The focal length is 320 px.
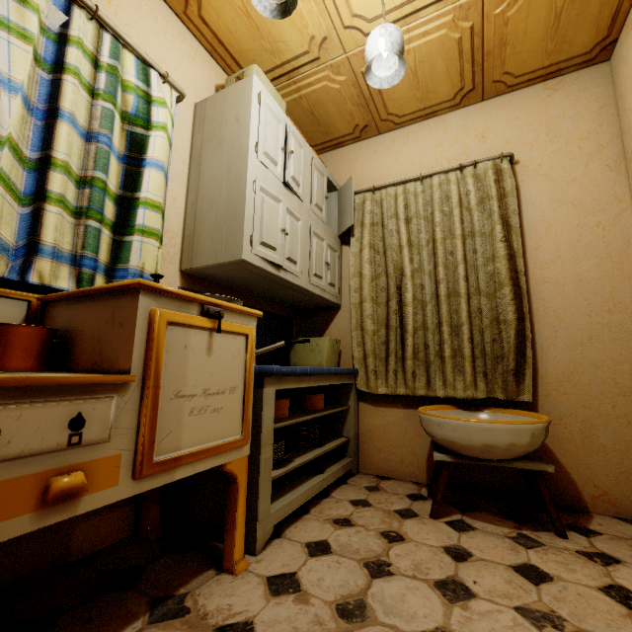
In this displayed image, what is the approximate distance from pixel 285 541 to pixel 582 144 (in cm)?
305

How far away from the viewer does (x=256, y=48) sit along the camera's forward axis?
2.13m

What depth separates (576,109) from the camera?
2211 millimetres

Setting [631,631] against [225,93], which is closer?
[631,631]

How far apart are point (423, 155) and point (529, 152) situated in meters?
0.77

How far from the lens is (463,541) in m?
1.51

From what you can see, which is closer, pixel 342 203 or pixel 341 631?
pixel 341 631

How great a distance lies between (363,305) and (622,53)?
7.46 feet

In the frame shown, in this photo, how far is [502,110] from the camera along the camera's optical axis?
2.44m

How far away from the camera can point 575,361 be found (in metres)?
2.00

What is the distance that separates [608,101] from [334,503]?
319cm

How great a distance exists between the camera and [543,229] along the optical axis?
2188mm

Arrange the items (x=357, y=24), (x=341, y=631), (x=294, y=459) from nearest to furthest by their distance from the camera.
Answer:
(x=341, y=631), (x=294, y=459), (x=357, y=24)

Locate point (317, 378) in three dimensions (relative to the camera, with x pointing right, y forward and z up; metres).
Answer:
(0.01, 1.96, -0.39)

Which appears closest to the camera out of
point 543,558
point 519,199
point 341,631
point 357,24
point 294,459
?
point 341,631

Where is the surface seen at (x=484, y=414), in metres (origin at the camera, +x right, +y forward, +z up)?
(1.15, 2.15, -0.67)

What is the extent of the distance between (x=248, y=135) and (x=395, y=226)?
131cm

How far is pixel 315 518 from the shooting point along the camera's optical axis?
1.71m

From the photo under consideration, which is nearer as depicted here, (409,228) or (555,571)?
(555,571)

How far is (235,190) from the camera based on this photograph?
1742mm

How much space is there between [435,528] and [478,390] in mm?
913

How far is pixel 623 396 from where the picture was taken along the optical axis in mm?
1871

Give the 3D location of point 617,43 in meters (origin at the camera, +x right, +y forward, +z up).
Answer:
(1.95, 2.04, 1.76)
